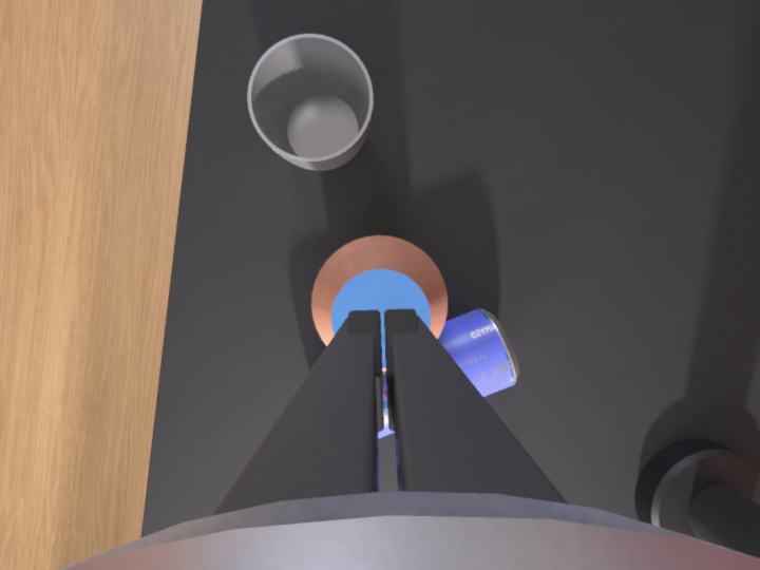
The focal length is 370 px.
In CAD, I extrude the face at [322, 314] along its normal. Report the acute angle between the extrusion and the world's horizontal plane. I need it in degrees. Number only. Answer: 27
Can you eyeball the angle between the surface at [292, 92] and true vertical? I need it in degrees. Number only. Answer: 17
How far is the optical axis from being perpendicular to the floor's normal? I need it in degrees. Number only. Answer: 87
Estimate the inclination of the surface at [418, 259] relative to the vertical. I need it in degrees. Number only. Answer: 27
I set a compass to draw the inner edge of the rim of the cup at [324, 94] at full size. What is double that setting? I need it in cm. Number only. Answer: 6.8
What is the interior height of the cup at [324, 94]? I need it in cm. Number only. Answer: 5.0
